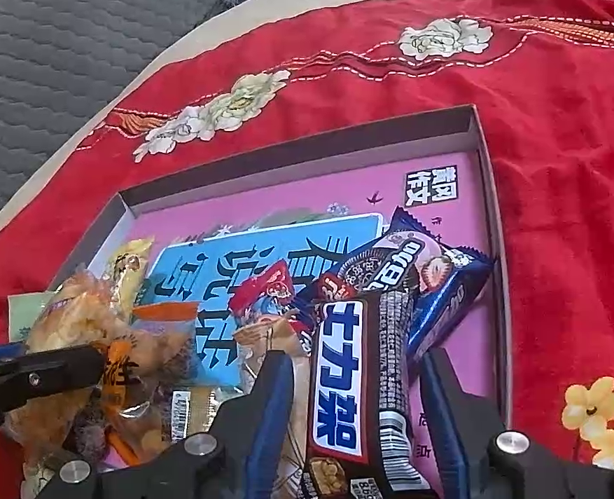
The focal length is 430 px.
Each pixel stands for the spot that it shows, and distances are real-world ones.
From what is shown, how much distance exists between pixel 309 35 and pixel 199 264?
377 millimetres

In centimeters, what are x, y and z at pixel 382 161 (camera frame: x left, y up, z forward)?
(-4.8, 5.7, 27.0)

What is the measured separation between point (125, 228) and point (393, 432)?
1.033 ft

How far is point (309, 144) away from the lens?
27.9 cm

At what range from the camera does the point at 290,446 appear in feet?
0.407

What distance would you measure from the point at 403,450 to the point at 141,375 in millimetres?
118

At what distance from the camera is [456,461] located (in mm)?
73

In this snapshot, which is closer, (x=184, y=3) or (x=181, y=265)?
(x=181, y=265)

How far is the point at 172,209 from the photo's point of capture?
13.62 inches

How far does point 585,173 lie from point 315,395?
0.168 m

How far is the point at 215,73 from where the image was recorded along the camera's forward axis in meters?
0.555

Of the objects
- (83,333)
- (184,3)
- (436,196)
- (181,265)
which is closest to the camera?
(83,333)

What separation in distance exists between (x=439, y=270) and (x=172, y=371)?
12.0cm

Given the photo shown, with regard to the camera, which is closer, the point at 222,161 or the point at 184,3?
the point at 222,161

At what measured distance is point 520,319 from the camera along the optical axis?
158mm

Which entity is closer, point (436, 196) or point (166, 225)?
point (436, 196)

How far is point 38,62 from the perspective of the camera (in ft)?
2.318

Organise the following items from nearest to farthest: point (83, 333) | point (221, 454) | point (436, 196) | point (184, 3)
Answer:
point (221, 454), point (83, 333), point (436, 196), point (184, 3)

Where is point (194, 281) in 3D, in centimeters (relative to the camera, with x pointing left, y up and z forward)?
(7.1, -2.0, 26.4)

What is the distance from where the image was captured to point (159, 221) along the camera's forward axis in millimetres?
341

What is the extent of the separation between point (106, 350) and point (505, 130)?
0.255 metres

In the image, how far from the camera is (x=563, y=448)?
0.115 metres

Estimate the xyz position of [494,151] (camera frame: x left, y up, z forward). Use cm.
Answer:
(-11.0, 5.9, 23.4)
